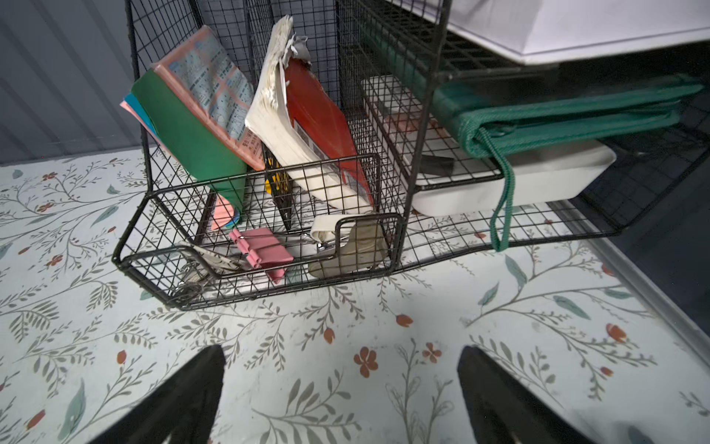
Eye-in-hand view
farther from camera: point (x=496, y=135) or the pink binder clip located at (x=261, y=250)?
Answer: The pink binder clip located at (x=261, y=250)
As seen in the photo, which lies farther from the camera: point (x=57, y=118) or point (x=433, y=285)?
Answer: Point (x=57, y=118)
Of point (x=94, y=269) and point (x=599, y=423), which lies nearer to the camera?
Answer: Point (x=599, y=423)
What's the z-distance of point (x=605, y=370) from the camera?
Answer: 6.5 inches
